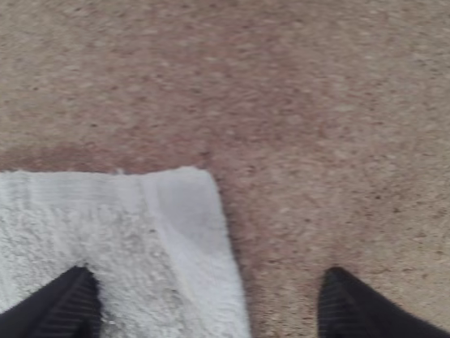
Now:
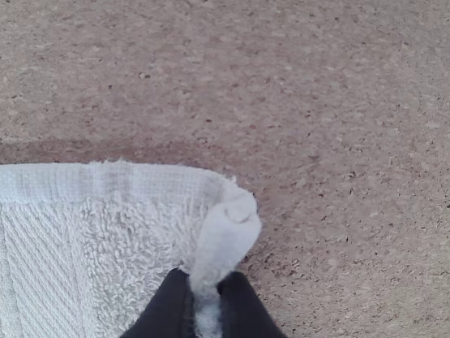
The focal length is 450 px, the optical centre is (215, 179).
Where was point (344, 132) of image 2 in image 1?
[234, 124]
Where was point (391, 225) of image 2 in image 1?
[307, 221]
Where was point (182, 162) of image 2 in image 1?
[73, 168]
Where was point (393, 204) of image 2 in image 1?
[306, 198]
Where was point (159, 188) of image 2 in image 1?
[55, 193]
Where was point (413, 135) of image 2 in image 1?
[320, 121]
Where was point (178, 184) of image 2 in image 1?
[71, 189]
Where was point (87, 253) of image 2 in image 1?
[6, 256]
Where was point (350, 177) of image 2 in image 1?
[250, 172]
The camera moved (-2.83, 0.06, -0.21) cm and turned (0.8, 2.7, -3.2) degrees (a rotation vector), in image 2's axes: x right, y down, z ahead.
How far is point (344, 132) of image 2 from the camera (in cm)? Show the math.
In image 1: (234, 124)
Lens distortion: too large to triangulate
Estimated depth ≈ 9.7 cm
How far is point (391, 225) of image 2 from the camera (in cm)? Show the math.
In image 1: (307, 221)
Lens distortion: too large to triangulate
Estimated depth ≈ 10.3 cm
